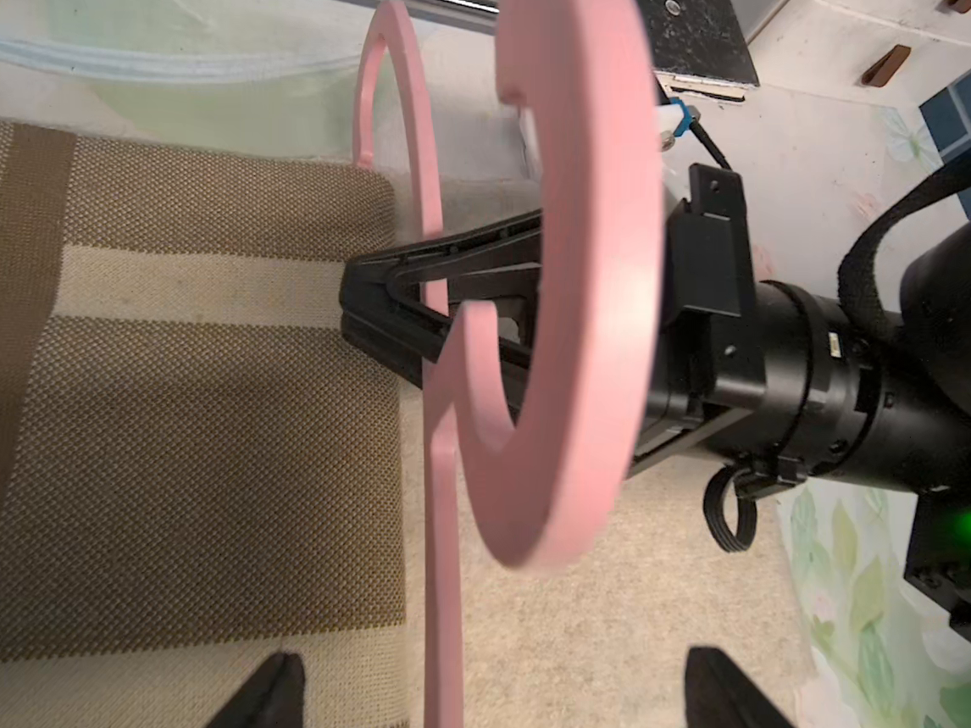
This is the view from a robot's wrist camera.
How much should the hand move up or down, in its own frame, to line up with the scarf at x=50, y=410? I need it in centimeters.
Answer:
down by 3
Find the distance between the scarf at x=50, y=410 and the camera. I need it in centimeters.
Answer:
21
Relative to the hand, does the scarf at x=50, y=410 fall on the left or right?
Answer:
left
